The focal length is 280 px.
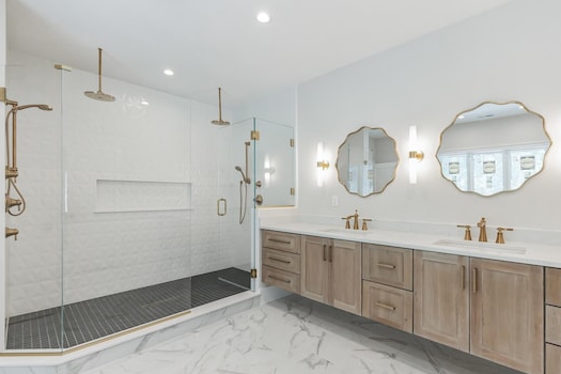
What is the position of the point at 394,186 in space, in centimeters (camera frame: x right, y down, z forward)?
(111, 0, 265)

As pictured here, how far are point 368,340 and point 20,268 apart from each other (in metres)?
3.08

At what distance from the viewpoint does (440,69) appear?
2.34m

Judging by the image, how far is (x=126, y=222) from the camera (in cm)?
337

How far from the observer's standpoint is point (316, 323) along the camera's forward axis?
267 centimetres

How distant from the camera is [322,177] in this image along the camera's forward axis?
3.32 meters

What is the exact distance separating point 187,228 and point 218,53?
6.74 ft

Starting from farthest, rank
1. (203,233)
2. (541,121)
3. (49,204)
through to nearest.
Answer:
1. (203,233)
2. (49,204)
3. (541,121)

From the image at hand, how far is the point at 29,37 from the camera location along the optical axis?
8.81 ft

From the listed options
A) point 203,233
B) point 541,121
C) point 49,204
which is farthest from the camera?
point 203,233

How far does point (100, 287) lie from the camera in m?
3.08

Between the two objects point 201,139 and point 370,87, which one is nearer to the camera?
point 370,87

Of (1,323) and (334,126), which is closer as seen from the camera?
(1,323)

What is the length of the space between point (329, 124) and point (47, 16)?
258 centimetres

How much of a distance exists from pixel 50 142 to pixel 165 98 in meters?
1.47

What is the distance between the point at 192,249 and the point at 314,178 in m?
1.87

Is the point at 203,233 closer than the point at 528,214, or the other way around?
the point at 528,214

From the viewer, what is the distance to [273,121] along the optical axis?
3.95 meters

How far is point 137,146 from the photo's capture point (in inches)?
130

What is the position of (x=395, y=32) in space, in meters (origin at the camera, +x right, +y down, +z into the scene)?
(1.00, -1.32, 2.40)

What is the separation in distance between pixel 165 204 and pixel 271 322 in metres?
1.95

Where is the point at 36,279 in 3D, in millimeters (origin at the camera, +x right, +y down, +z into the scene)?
(-2242, 862, 2806)

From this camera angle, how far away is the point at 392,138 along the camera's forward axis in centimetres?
268
